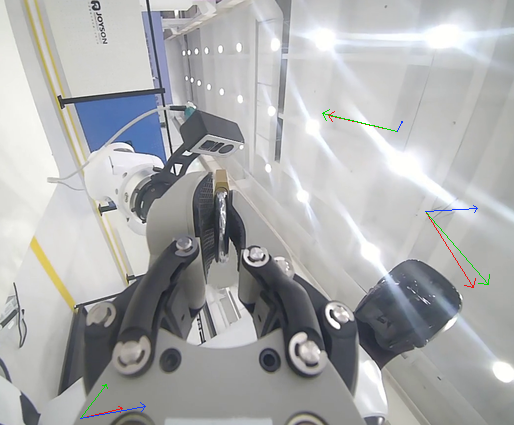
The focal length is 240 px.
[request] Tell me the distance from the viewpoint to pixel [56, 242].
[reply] approx. 1.84m
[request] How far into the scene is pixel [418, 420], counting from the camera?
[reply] approx. 3.35m
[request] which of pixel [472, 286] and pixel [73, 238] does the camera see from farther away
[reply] pixel [472, 286]
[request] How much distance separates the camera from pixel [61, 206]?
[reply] approx. 2.08m
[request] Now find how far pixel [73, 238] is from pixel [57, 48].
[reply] approx. 2.04m
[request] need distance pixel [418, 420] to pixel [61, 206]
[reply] approx. 5.20m
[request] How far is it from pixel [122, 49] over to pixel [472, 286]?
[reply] approx. 4.64m
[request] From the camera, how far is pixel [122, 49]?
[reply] approx. 2.31m
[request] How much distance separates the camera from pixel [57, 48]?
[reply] approx. 2.05m
